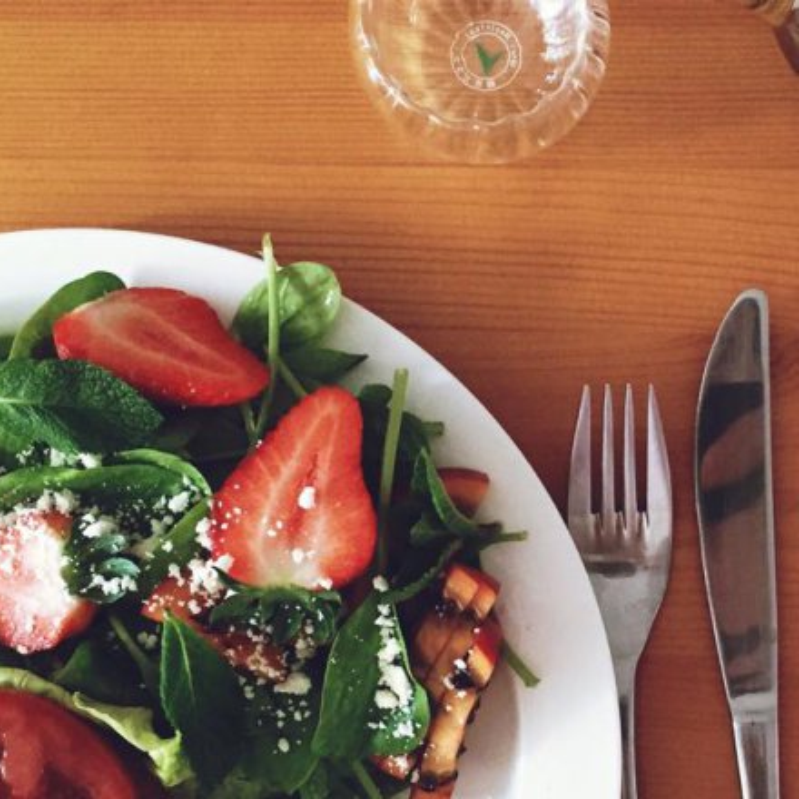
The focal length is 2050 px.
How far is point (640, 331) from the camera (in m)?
0.530
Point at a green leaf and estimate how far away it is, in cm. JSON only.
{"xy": [84, 485], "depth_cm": 50.4}
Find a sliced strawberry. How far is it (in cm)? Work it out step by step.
Location: (162, 347)
Edges: (62, 316), (267, 380)
Apparent size = sqrt((267 - 62)^2 + (380 - 316)^2) = 215 px
True size ≈ 5.2 cm
Distance from the camera = focal length * true size / apparent size = 2050 * 5.2 / 215 = 49.6 cm
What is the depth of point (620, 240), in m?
0.533
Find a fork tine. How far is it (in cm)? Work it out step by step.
Location: (656, 473)
Edges: (652, 385), (660, 538)
Apparent size = sqrt((660 - 652)^2 + (538 - 385)^2) = 153 px
True size ≈ 3.9 cm
Distance from the camera = focal length * true size / apparent size = 2050 * 3.9 / 153 = 52.3 cm
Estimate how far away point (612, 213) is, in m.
0.534
